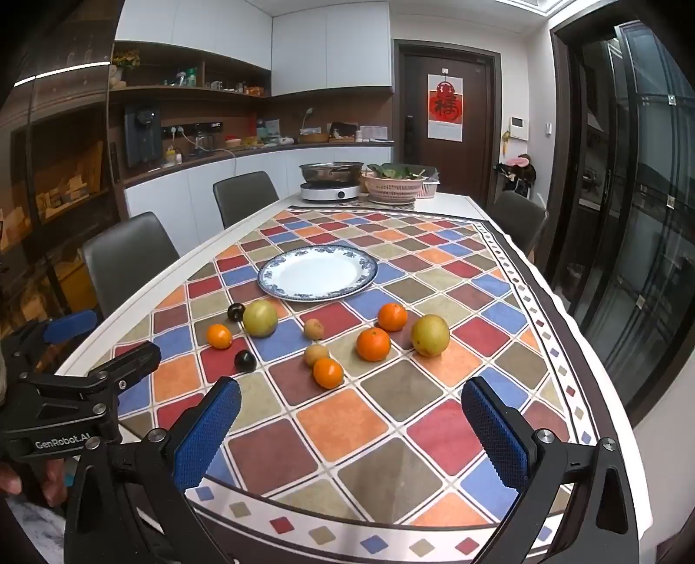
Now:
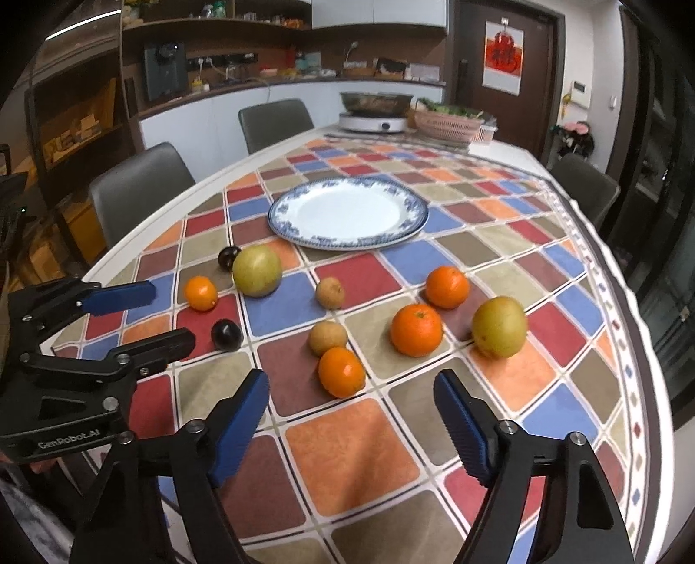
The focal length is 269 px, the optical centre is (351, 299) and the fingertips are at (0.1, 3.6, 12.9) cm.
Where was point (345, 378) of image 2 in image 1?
[330, 375]
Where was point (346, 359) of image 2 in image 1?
[329, 364]
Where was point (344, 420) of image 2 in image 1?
[334, 403]
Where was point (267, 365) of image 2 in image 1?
[277, 378]
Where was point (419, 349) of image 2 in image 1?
[376, 355]
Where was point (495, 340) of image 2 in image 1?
[426, 342]
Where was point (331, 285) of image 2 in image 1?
[314, 324]
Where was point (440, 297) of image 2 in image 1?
[388, 324]
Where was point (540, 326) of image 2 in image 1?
[467, 333]
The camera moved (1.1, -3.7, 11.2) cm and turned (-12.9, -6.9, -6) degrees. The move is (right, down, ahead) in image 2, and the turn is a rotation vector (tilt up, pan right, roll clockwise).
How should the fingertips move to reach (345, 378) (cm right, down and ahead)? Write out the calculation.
Match in image 1: (330, 375)
Lens distortion: small
Corrected for the turn = (330, 375) rotated by (12.9, 6.9, 6) degrees = (358, 312)
Shift in y = 312 - 378 = -66 px
Pixels from centre = 312 - 299 = 13 px
Depth = (focal length × move down - pixels from centre × move ahead) / shift = (269 × (-3.7) - 13 × 11.2) / (-66) = (-995.3 - 145.6) / (-66) = -1140.9 / (-66) = 17.3 cm
Right of the camera ≈ -0.4 cm
Down from the camera ≈ 5.3 cm
Offset = (right, down, depth) - fingertips = (-0.4, 5.3, 17.3) - (0.1, 3.6, 12.9) = (-0.5, 1.7, 4.4) cm
Is that point where the fingertips would close? no
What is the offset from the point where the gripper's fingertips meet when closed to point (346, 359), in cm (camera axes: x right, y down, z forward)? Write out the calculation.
Match in image 1: (329, 364)
Lens distortion: small
Corrected for the turn = (329, 364) rotated by (12.9, 6.9, 6) degrees = (358, 301)
Shift in y = 301 - 359 = -58 px
Pixels from centre = 301 - 299 = 2 px
Depth = (focal length × move down - pixels from centre × move ahead) / shift = (269 × (-3.7) - 2 × 11.2) / (-58) = (-995.3 - 22.4) / (-58) = -1017.7 / (-58) = 17.5 cm
Right of the camera = (x - centre x) × depth / focal length = (346 - 351) × 17.5 / 269 = -0.3 cm
Down from the camera = (y - centre y) × depth / focal length = (359 - 299) × 17.5 / 269 = 3.9 cm
Offset = (right, down, depth) - fingertips = (-0.3, 3.9, 17.5) - (0.1, 3.6, 12.9) = (-0.4, 0.3, 4.6) cm
Is that point where the fingertips would close? no
